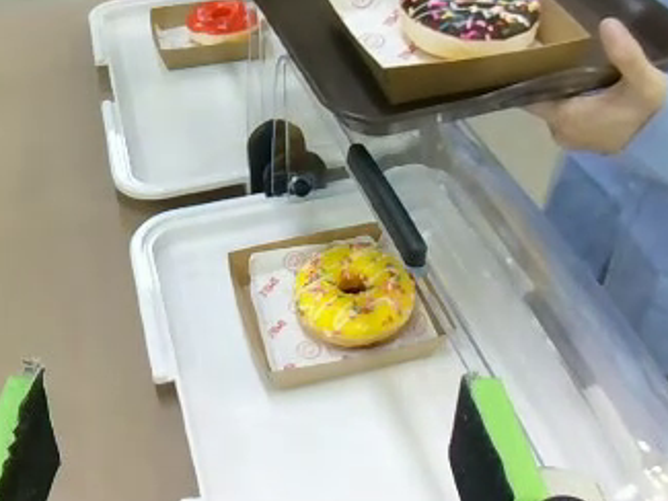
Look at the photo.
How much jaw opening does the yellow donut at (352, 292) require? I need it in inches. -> Approximately 3.7 inches
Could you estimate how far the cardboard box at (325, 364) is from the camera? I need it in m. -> Approximately 0.523 metres
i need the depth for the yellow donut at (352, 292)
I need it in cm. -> Approximately 56.4 centimetres
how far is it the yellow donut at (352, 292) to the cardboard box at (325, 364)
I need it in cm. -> Approximately 6.7 centimetres
